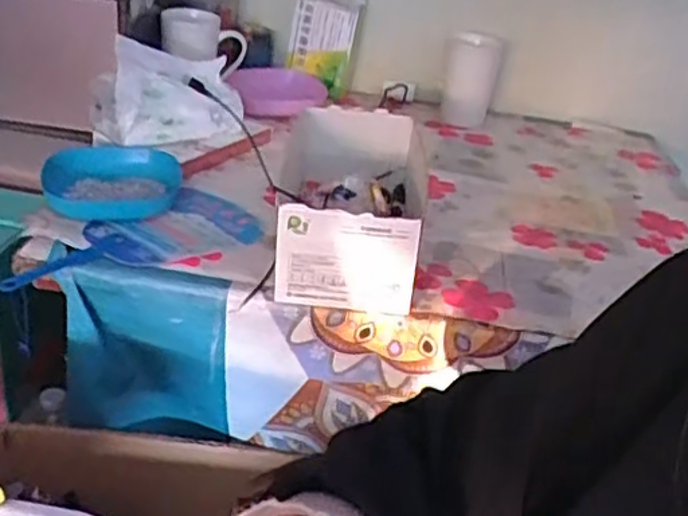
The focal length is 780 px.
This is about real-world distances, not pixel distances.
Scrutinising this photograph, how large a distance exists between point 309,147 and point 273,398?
0.30 m

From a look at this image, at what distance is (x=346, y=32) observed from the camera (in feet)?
3.63

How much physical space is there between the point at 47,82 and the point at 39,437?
417 mm

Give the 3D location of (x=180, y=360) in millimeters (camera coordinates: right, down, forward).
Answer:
(-156, 98, 746)

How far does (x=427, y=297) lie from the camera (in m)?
0.72

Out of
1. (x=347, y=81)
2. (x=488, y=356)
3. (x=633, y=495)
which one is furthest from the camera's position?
(x=347, y=81)

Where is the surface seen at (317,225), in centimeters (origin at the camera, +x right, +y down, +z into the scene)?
(-2.1, -2.7, 64.0)

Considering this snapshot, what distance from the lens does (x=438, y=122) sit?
43.63 inches

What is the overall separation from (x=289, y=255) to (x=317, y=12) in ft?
1.76

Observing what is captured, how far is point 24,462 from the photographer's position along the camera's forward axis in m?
0.78

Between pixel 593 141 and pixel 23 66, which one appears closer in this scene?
pixel 23 66

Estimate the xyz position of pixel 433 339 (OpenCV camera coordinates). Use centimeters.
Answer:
(7.9, 7.2, 69.2)

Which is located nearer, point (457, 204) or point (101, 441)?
point (101, 441)

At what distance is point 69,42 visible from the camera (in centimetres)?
87.1

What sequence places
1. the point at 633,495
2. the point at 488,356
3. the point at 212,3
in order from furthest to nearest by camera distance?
1. the point at 212,3
2. the point at 488,356
3. the point at 633,495

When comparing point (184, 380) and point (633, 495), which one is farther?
point (184, 380)

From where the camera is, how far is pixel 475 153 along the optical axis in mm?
1030

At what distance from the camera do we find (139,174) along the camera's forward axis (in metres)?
0.83

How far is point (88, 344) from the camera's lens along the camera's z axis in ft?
2.43

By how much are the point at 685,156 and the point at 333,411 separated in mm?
707

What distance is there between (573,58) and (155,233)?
0.57 metres

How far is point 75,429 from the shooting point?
0.79m

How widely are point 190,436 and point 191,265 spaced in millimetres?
211
